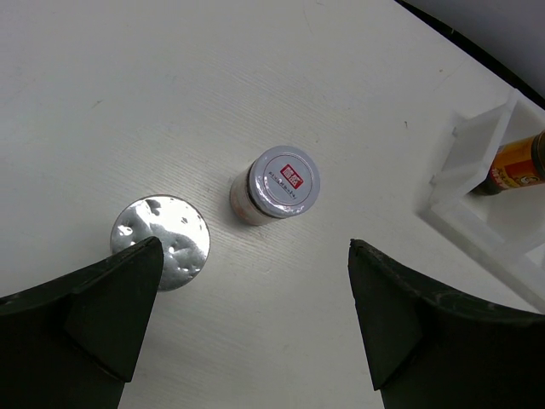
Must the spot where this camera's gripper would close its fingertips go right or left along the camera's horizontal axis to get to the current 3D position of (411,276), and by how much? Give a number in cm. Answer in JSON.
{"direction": "right", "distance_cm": 4.8}

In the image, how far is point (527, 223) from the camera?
41.1cm

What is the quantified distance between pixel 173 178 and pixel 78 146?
0.093 metres

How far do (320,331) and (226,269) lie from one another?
127mm

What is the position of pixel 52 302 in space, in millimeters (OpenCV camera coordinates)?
(-49, 22, 76)

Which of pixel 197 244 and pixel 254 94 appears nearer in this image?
pixel 197 244

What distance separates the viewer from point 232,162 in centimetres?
36.5

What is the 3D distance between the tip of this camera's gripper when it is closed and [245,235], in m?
0.210

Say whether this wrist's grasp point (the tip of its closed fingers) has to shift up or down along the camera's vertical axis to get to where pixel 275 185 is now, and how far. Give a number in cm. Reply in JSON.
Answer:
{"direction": "up", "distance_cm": 3.5}

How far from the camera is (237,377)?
0.334m

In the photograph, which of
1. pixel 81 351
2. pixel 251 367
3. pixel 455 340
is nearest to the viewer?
pixel 455 340

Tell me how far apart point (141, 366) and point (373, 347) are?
0.268 metres

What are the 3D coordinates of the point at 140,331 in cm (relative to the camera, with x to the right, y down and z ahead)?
(-4.7, 4.7, 12.5)

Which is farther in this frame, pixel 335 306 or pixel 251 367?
pixel 335 306

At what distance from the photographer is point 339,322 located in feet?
1.240

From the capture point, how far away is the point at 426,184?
446 mm

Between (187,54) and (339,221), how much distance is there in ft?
0.838

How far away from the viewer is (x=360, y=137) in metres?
0.423

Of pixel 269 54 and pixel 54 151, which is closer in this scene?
pixel 54 151

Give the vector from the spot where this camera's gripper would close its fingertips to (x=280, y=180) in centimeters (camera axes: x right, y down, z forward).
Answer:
(1.7, -3.9, 12.9)

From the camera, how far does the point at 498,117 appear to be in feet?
1.318

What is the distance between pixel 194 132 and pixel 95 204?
122mm

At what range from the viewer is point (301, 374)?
35.5 cm

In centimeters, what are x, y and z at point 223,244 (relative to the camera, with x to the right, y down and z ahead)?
(-4.4, 3.9, 34.9)

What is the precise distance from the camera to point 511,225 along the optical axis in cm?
42.8

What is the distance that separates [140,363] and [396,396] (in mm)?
281

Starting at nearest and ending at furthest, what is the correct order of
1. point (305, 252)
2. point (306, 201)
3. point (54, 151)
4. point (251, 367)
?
point (306, 201), point (54, 151), point (251, 367), point (305, 252)
